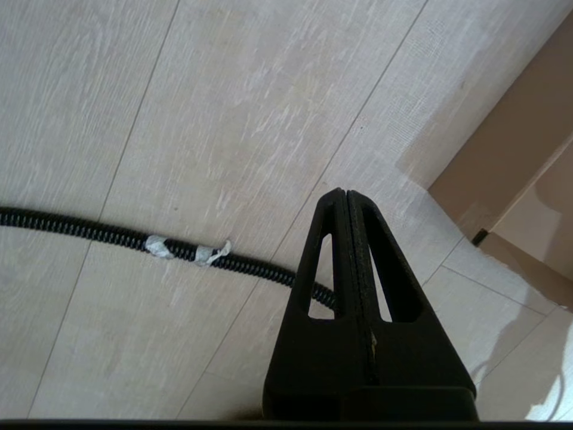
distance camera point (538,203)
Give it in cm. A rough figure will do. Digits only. 45
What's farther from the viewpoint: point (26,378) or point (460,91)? point (26,378)
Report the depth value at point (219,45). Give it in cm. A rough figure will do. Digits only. 39
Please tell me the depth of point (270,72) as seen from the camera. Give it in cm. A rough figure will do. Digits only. 40
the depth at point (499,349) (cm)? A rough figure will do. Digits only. 56
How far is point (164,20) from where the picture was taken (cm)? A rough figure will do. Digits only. 38
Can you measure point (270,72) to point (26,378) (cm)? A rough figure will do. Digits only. 55
